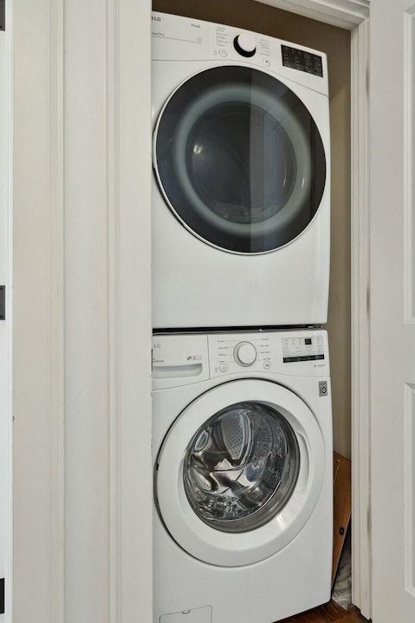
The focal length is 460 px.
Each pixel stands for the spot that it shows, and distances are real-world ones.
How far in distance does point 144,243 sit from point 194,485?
717mm

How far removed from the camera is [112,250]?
3.35ft

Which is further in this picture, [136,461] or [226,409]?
[226,409]

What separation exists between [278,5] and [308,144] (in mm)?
409

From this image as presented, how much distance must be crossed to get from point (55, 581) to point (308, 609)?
0.81m

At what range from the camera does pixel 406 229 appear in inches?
46.4

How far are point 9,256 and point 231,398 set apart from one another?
0.66 metres

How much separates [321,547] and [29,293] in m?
1.12

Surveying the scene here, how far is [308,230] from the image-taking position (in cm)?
136

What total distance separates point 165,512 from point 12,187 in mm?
852

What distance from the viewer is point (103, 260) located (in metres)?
1.02

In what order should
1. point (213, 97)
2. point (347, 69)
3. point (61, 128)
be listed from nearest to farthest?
point (61, 128), point (213, 97), point (347, 69)

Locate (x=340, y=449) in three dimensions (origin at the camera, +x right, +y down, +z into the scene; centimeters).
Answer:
(49, 51, 166)

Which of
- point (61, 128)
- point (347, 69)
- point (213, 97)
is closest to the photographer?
point (61, 128)

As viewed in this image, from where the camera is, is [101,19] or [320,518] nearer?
[101,19]

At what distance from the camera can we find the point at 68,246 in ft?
3.26

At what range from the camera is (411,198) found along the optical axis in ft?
3.82

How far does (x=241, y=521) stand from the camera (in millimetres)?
1345

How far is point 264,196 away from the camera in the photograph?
52.4 inches

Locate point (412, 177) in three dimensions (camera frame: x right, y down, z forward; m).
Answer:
(0.53, -0.35, 1.16)

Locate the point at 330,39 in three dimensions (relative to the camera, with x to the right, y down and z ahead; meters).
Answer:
(0.46, -1.02, 1.69)

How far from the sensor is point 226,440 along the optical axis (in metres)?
1.36

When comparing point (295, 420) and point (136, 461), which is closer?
point (136, 461)
